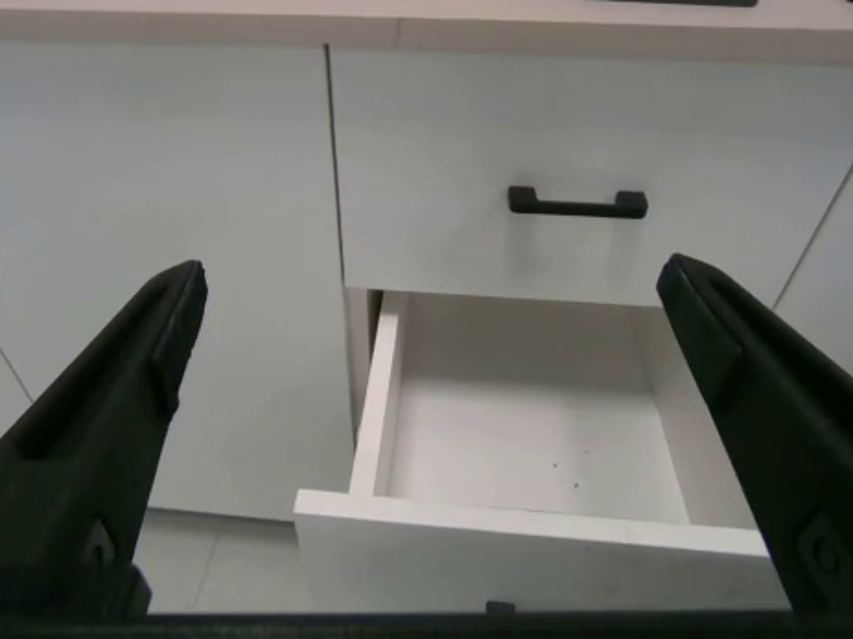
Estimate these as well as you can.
What's the span of the drawer near 734,139 along its longest direction?
It measures roughly 0.362 metres.
Estimate depth: the drawer near 734,139.
The drawer near 734,139 sits about 0.419 metres away.
